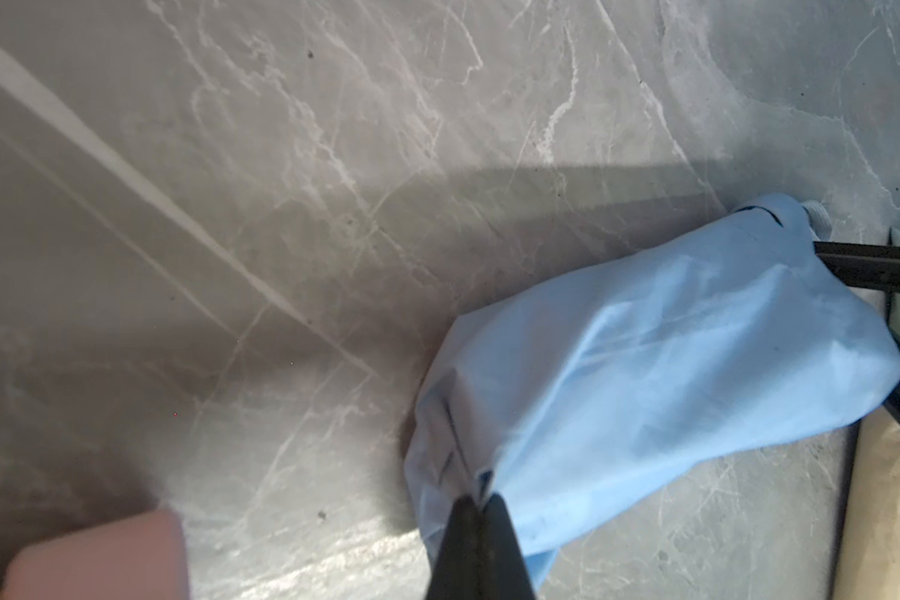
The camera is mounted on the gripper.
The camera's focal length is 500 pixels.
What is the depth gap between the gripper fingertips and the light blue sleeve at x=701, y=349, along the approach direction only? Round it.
Around 5 centimeters forward.
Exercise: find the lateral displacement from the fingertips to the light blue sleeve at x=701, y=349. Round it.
Approximately 6 centimeters to the right.
